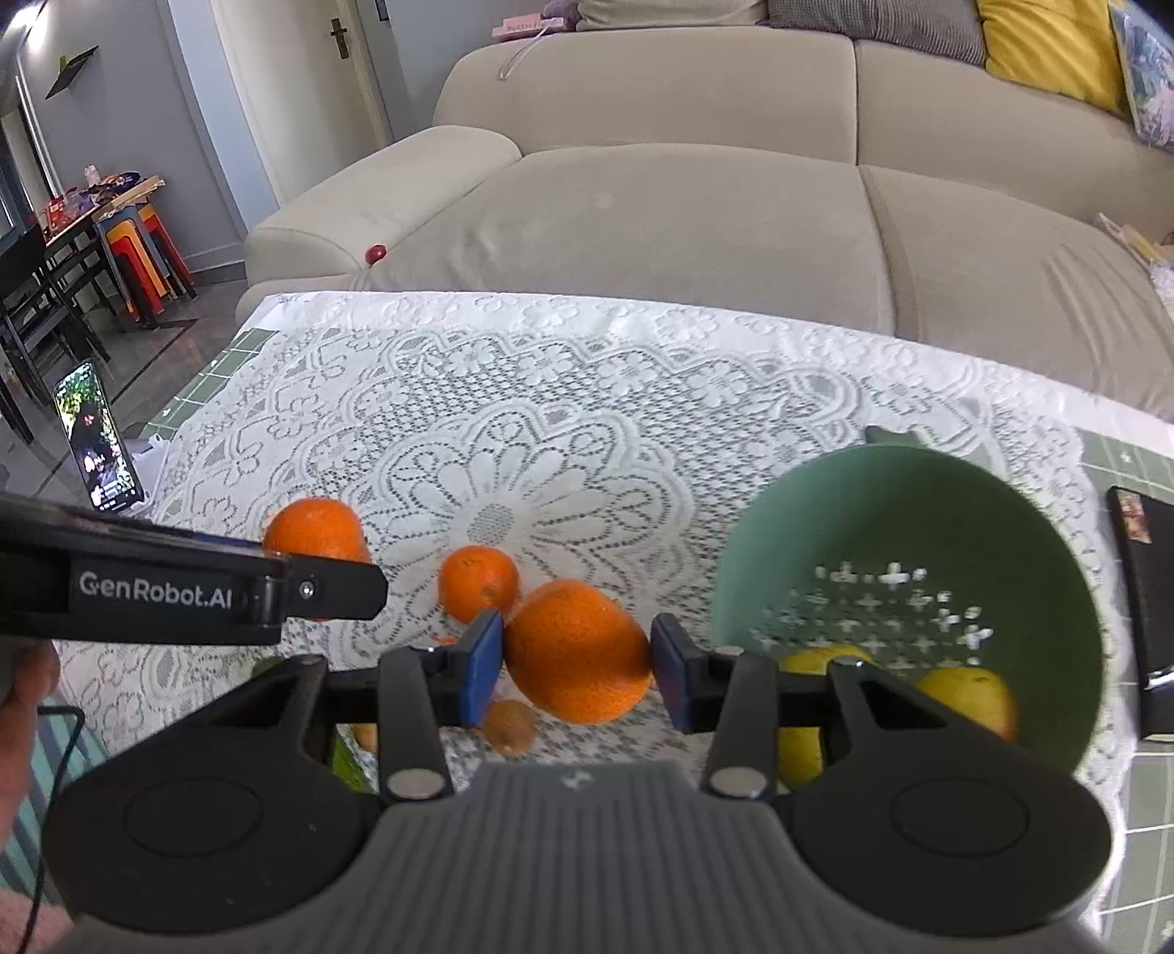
Prompt: Is the green colander located at (890, 548) or is the orange located at (577, 654) the farther one from the camera?
Response: green colander

Prompt: Does the orange located at (577, 654) fit in 3 inches of space side to side?
Response: Yep

